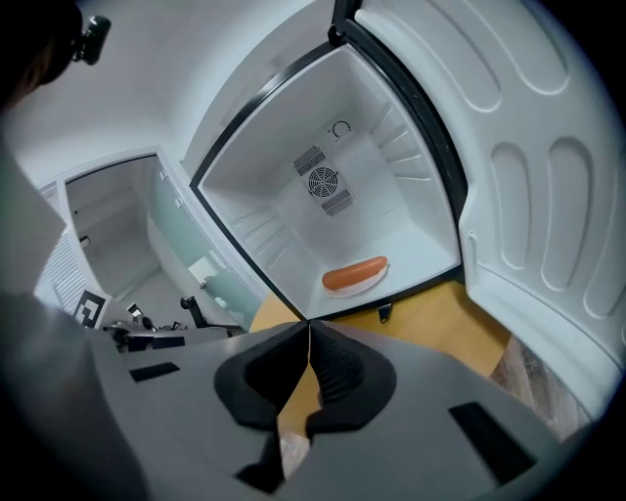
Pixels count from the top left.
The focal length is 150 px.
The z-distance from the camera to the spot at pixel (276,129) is 9.6 in.
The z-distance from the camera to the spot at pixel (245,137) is 8.5 in.
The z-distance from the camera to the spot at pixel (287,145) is 13.3 in.
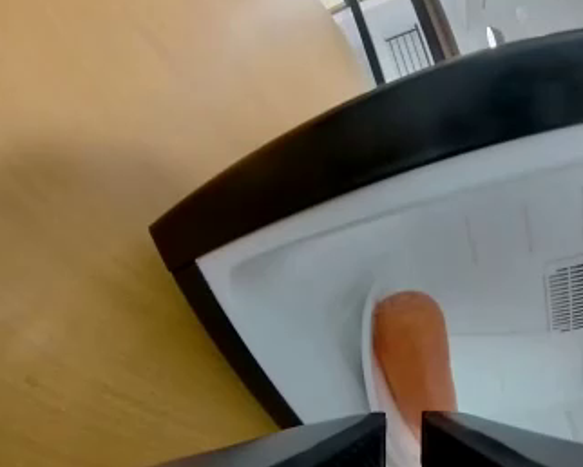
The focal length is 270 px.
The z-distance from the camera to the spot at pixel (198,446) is 4.9 in.
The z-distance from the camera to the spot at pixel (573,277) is 6.9 in.
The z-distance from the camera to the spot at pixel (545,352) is 8.1 in.
